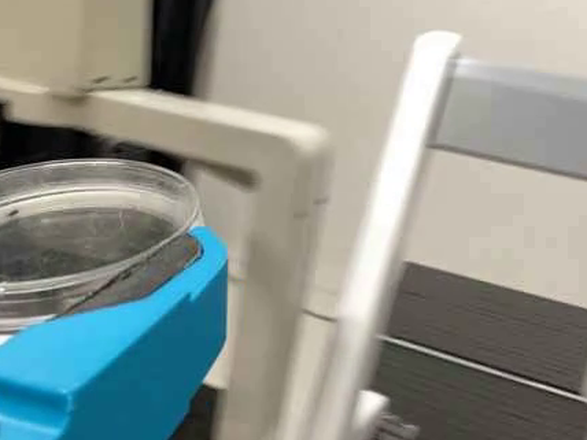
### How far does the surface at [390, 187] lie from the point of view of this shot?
320 millimeters.

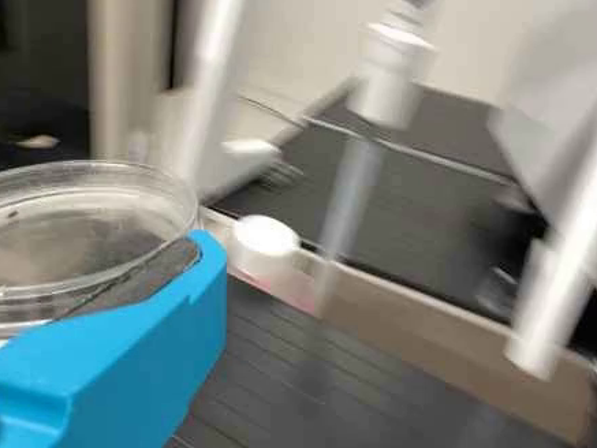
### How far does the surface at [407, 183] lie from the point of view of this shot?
681 millimeters.

